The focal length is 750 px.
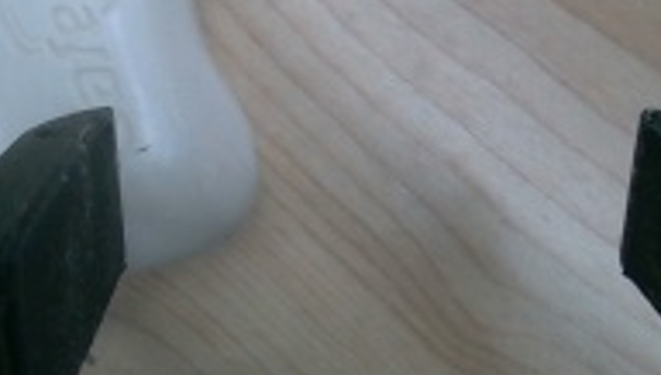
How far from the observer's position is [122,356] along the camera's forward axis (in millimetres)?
142

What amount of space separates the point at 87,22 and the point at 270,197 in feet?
0.158

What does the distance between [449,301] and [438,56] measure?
0.154 feet

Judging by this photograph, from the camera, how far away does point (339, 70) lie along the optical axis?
0.145 m

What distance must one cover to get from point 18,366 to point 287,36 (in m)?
0.091

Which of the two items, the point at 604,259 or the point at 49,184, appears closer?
the point at 49,184

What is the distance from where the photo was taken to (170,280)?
14.2cm

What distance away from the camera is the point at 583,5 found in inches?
5.78

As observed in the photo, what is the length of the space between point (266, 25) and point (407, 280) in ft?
0.184

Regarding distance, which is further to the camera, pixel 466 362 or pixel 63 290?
pixel 466 362

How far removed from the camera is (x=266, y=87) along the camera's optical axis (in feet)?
0.474

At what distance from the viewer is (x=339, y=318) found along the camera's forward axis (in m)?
0.143

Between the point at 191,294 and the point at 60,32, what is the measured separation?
5.5 centimetres

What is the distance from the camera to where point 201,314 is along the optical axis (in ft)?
0.467

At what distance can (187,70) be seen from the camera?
12.0 centimetres

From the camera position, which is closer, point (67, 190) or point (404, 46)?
point (67, 190)

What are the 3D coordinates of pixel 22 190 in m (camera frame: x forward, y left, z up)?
(0.074, 0.031, 0.000)

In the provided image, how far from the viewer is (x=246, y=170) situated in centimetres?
12.6

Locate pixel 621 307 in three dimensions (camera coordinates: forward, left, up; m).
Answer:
(0.144, -0.054, -0.022)

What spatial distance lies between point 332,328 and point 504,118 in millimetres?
52

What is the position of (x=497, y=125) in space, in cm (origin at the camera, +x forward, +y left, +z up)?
(14.5, -3.2, 1.2)
